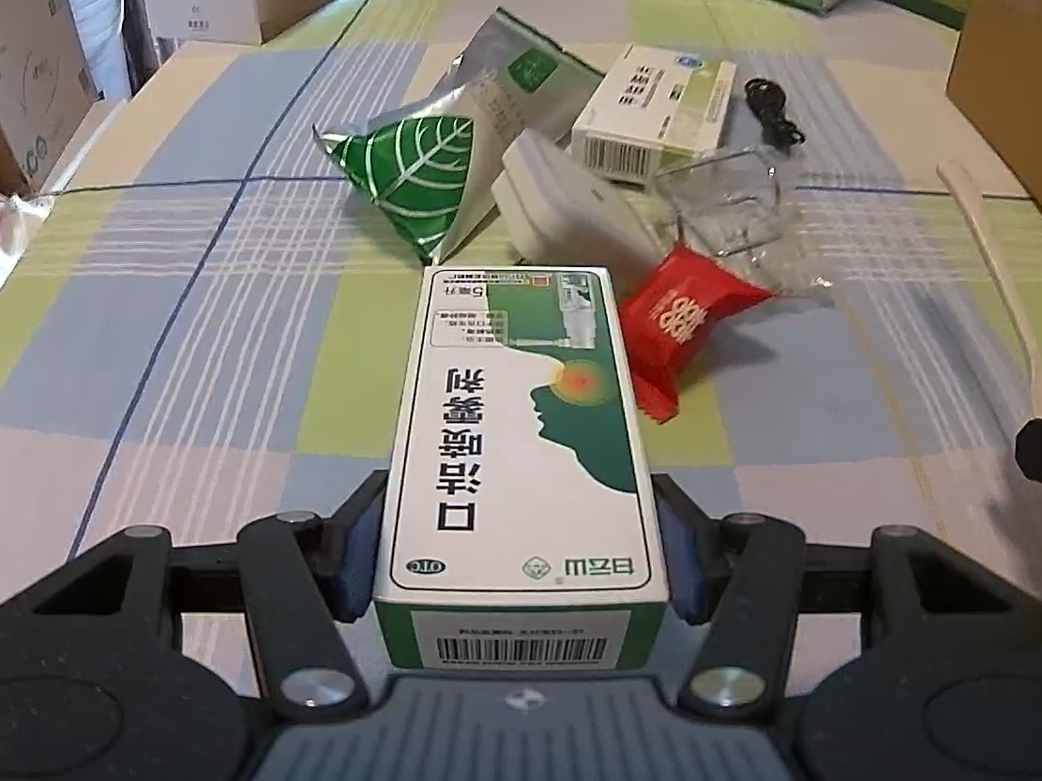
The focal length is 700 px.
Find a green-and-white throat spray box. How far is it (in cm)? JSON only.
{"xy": [519, 526], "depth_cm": 13.2}
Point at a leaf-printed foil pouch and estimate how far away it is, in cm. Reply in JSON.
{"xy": [425, 162], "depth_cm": 30.6}
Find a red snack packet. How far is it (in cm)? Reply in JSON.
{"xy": [670, 315], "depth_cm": 23.8}
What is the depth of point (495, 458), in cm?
14.6
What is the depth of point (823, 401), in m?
0.245
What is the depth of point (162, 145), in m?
0.385
